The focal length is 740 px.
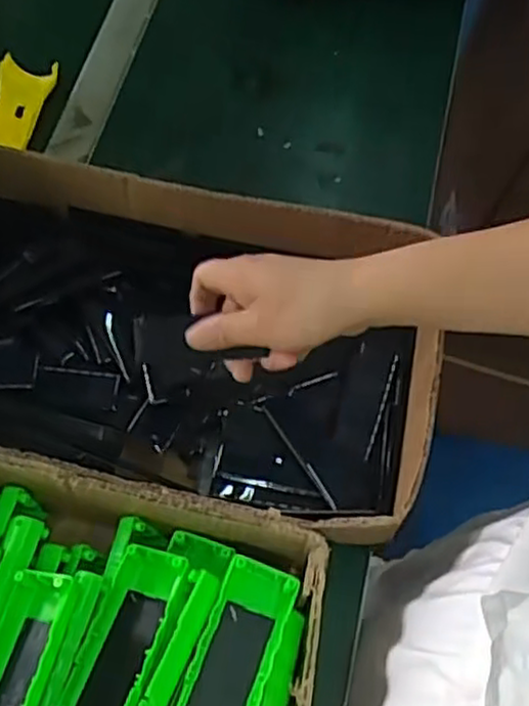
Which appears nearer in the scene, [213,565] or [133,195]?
[213,565]

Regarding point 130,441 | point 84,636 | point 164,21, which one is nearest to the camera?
point 84,636

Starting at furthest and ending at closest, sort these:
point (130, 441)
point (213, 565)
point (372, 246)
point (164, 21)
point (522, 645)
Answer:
point (164, 21) → point (372, 246) → point (130, 441) → point (213, 565) → point (522, 645)

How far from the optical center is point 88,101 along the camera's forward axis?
701 mm

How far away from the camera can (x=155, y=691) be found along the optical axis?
1.265 feet

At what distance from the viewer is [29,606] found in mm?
422

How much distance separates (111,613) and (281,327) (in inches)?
7.70

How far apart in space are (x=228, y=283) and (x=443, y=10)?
0.526 m

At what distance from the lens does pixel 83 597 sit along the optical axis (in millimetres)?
424

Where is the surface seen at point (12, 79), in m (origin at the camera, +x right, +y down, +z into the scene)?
(-0.240, -0.260, 0.706)

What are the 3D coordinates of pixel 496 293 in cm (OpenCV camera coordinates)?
(12.2, -3.1, 41.3)

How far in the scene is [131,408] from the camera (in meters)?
0.522

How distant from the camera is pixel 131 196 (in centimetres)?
57.4

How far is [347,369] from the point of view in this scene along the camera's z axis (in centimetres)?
54.9

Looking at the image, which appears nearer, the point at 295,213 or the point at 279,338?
the point at 279,338

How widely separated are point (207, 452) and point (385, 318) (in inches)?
6.45

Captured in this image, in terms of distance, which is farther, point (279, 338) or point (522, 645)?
point (279, 338)

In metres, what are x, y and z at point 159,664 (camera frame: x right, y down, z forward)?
(-0.058, 0.170, 0.394)

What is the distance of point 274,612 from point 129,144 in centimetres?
43.3

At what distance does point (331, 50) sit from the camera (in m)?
0.837

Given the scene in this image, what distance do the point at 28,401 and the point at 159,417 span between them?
0.300 ft

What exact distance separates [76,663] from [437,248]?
0.309m

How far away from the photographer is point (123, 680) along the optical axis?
445mm
